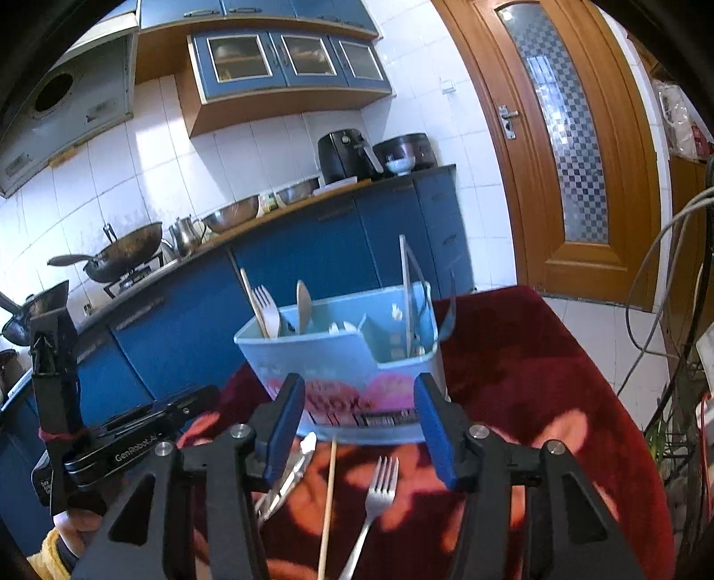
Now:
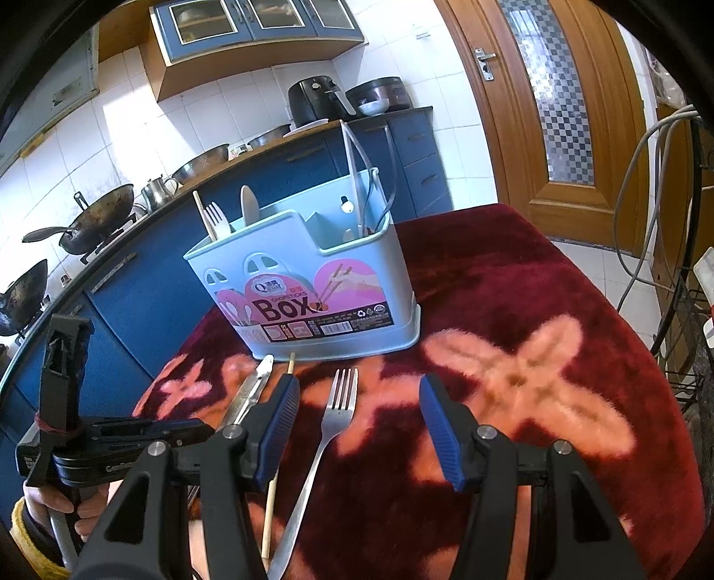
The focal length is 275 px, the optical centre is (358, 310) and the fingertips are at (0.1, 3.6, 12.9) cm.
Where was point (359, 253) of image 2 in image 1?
[411, 369]
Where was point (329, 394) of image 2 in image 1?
[371, 477]
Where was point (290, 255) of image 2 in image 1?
[349, 366]
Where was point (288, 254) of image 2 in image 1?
[346, 365]
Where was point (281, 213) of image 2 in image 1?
[345, 330]
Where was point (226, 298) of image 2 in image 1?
[276, 385]
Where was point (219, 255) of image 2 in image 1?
[275, 351]
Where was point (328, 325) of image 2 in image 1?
[372, 419]
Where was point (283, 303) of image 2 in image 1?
[335, 399]
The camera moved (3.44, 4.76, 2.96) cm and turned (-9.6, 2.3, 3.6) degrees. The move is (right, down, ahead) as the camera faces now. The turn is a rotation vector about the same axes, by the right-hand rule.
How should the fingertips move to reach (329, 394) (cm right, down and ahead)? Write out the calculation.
Same point in image 1: (371, 477)
Lens distortion: too large to triangulate
Estimated depth ≈ 21.0 cm
Right of the camera ≈ -2.3 cm
Down from the camera ≈ 6.7 cm
Offset = (right, down, depth) - fingertips = (-2.3, 6.7, 21.0) - (0.1, 3.6, 12.9) = (-2.4, 3.1, 8.1) cm
Is that point where the fingertips would close? no
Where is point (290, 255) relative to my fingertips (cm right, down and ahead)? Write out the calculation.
Same point in image 1: (349, 366)
Lens distortion: small
Corrected for the turn = (349, 366) rotated by (9.6, -2.3, -3.6) degrees = (340, 320)
Parallax in y = 320 - 255 = 65 px
Pixels from centre = 320 - 310 = 10 px
Depth = (focal length * move down - pixels from centre * move ahead) / parallax = (275 * 4.76 - 10 * 2.96) / 65 = (1309 - 29.6) / 65 = 1279.4 / 65 = 19.7 cm
Right of the camera = (x - centre x) * depth / focal length = (290 - 358) * 19.7 / 275 = -4.9 cm
Down from the camera = (y - centre y) * depth / focal length = (255 - 310) * 19.7 / 275 = -3.9 cm
Offset = (right, down, depth) - fingertips = (-4.9, -3.9, 19.7) - (0.1, 3.6, 12.9) = (-5.0, -7.5, 6.8) cm
Is that point where the fingertips would close? no
